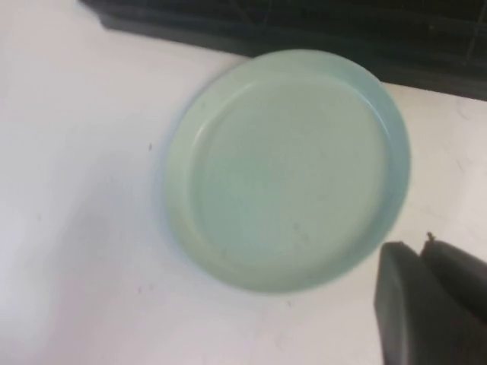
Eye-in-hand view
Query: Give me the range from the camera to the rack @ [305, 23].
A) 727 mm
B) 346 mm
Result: B
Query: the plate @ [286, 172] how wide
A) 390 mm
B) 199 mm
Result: B
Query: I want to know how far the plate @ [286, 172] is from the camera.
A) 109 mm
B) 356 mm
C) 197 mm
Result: B
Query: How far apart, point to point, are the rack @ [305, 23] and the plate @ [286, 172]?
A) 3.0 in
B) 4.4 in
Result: B
